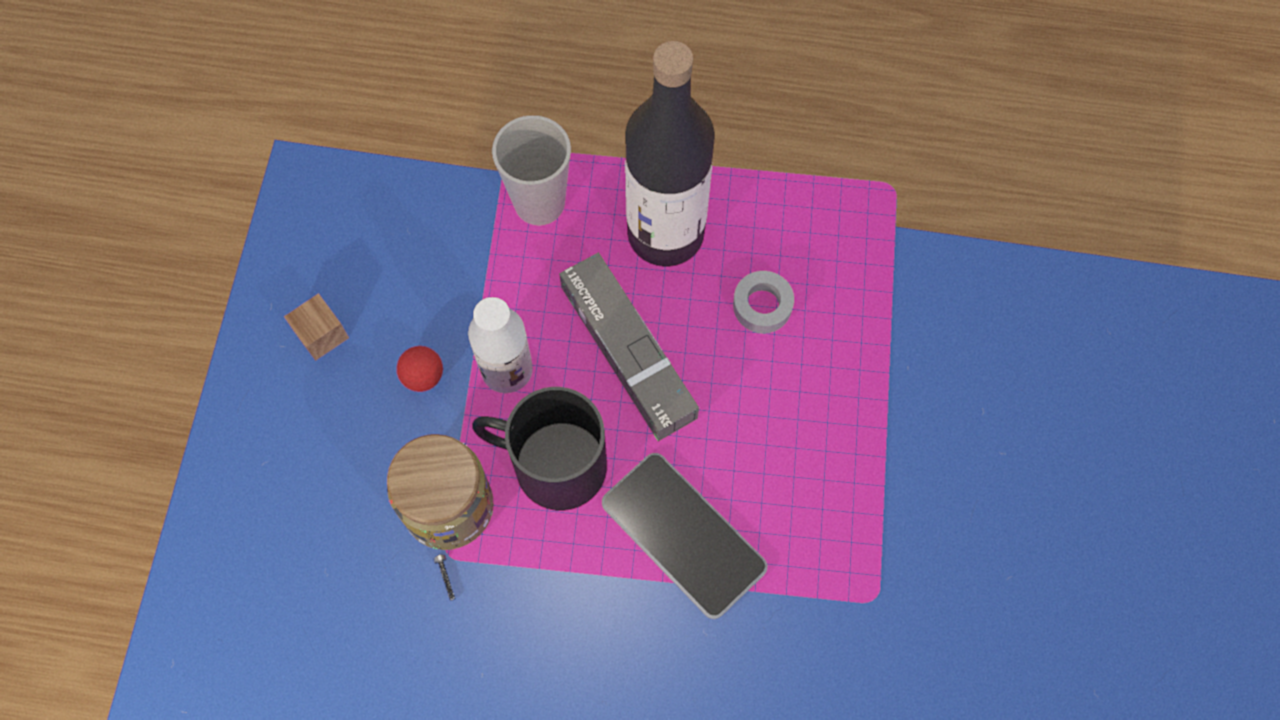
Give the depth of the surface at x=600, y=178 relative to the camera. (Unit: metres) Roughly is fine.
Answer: 1.3 m.
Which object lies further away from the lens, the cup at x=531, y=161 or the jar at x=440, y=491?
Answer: The cup.
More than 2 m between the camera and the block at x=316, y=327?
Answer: No.
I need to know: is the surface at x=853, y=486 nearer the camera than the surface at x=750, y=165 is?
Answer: Yes.
